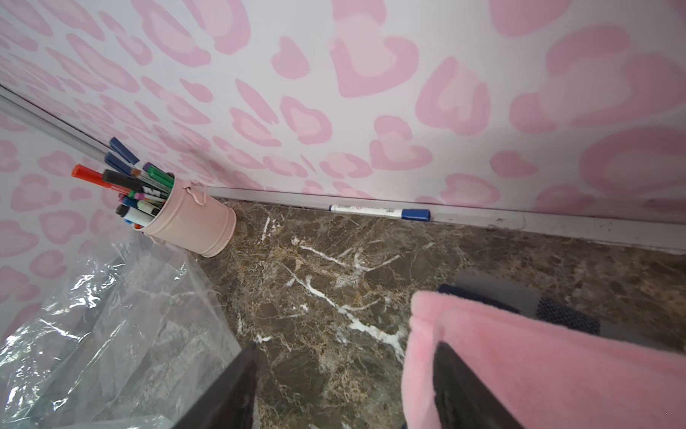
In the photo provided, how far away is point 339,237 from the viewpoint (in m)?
0.336

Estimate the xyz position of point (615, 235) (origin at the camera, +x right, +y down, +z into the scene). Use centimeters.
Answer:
(22.6, 1.7, 21.0)

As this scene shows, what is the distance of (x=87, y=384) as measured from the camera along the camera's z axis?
47.5cm

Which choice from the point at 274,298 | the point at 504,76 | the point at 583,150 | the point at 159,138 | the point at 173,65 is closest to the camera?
the point at 504,76

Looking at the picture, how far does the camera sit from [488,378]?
0.138 m

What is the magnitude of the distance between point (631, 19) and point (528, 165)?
0.107 meters

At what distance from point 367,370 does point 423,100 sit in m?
0.236

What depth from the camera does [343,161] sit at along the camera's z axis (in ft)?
1.002

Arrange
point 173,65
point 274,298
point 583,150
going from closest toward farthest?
point 583,150 → point 173,65 → point 274,298

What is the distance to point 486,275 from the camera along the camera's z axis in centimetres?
23.9

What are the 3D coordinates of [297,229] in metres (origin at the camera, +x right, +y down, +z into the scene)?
(-0.068, 0.020, 0.379)

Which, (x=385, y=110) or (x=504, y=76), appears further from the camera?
(x=385, y=110)

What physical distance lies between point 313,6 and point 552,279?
0.874 feet

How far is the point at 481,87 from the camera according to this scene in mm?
167

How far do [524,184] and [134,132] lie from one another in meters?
0.611

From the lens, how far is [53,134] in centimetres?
54.8

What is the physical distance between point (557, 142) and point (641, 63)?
2.33 inches

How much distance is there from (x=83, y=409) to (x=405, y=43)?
71.0 centimetres

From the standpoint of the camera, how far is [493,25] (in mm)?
136

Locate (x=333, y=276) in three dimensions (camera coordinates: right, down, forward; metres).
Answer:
(-0.012, 0.072, 0.316)

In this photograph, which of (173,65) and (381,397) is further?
(173,65)

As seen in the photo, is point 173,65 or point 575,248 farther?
point 173,65

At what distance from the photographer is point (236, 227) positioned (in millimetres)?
450
